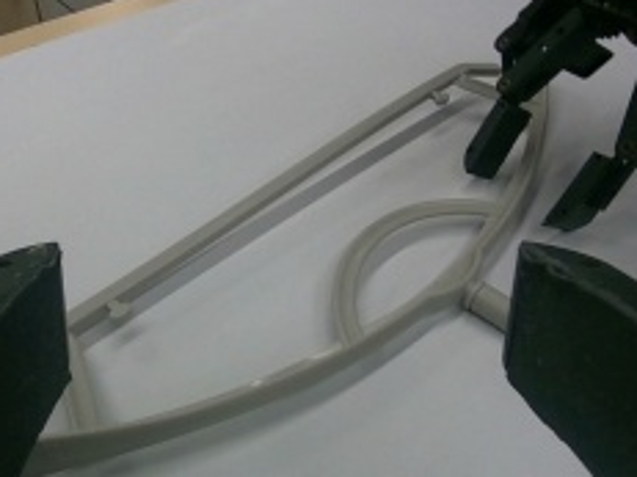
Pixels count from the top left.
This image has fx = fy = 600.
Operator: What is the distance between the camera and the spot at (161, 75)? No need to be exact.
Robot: 414 millimeters
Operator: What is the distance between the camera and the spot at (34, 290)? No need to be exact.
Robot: 81 millimeters
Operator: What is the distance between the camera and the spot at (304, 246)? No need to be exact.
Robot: 288 millimeters
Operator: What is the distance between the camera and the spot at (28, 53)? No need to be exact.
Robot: 437 millimeters
